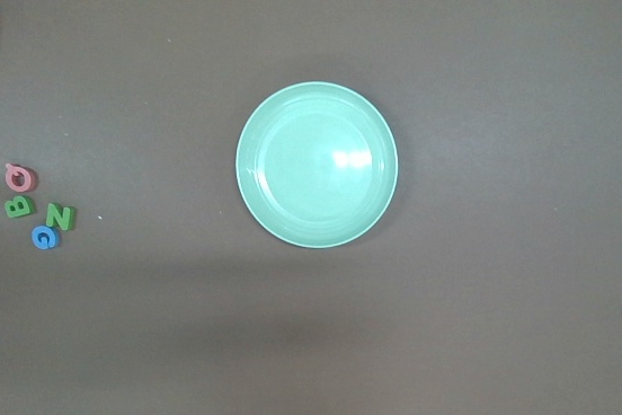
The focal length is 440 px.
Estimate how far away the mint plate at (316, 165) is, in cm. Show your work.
Actual span ≈ 19.9 cm
Edge pixels: (316, 82), (316, 248)
Span in the image = 248 − 82 = 166 px
Depth = focal length × actual span / span in the image = 440 × 19.9 / 166 = 52.7 cm
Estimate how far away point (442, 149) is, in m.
0.55
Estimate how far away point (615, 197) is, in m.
0.55
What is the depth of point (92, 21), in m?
0.53
